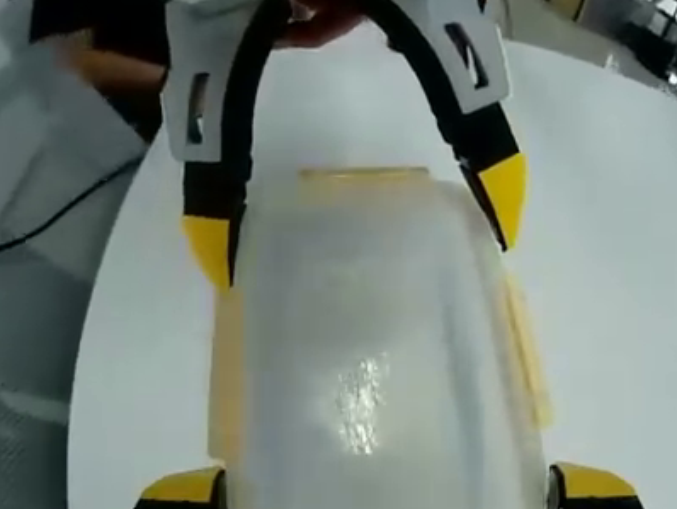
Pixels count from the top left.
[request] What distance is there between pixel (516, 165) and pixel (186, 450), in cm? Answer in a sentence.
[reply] The distance from pixel (516, 165) to pixel (186, 450) is 21 centimeters.
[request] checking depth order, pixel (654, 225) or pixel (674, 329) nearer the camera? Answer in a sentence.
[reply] Of pixel (674, 329) and pixel (654, 225), the one nearer the lens is pixel (674, 329).
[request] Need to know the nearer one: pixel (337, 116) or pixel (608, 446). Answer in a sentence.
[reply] Comparing pixel (337, 116) with pixel (608, 446), the nearer to the camera is pixel (608, 446).
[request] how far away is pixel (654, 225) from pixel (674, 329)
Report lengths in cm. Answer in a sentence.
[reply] The estimated distance from pixel (654, 225) to pixel (674, 329) is 12 centimeters.
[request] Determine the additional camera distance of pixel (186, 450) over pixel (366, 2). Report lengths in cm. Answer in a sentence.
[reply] From the camera, pixel (186, 450) is more distant than pixel (366, 2) by 5 centimeters.
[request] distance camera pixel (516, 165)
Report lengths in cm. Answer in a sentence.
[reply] Measured from the camera, pixel (516, 165) is 13 centimeters away.
